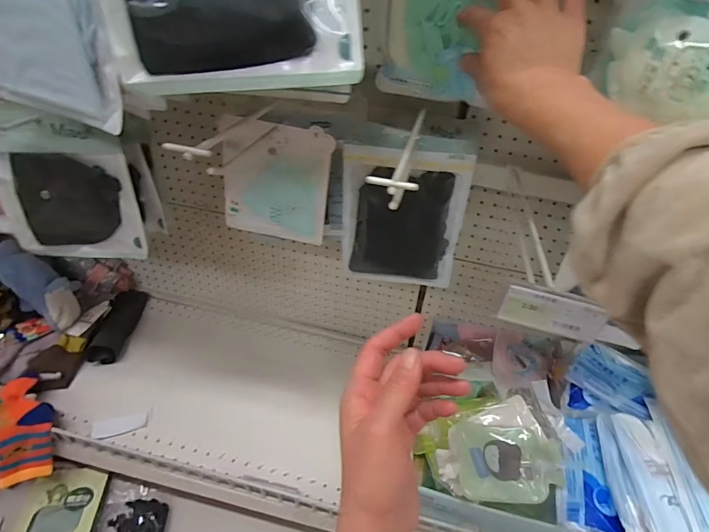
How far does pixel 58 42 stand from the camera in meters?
0.34

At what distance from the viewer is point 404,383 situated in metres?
0.27

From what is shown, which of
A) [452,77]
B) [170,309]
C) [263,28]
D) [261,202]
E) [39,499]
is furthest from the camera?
[170,309]

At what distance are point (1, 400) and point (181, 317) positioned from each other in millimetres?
350

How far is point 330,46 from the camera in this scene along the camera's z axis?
1.007 feet

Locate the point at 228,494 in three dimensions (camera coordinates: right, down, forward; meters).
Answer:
(-0.210, 0.387, 0.720)

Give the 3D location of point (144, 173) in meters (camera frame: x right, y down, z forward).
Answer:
(-0.271, -0.121, 0.562)

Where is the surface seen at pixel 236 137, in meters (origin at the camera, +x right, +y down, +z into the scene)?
(-0.155, -0.170, 0.565)

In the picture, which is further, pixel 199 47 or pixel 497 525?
pixel 497 525

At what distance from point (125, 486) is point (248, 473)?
0.923 feet

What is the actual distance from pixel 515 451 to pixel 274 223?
1.712ft

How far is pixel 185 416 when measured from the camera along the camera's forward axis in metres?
0.83

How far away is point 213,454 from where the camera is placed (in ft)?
2.54

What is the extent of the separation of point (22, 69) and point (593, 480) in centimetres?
86.2

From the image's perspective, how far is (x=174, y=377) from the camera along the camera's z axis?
0.89 m

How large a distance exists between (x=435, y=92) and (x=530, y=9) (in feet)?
0.57

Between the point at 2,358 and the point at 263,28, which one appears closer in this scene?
the point at 263,28

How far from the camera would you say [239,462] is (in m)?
0.77

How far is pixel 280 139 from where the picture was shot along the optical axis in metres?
0.55

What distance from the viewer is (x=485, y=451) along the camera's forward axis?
66.4 cm

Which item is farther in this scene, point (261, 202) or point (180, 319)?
point (180, 319)

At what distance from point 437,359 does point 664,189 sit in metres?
0.17

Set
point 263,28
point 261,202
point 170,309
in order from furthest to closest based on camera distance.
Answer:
point 170,309 > point 261,202 > point 263,28
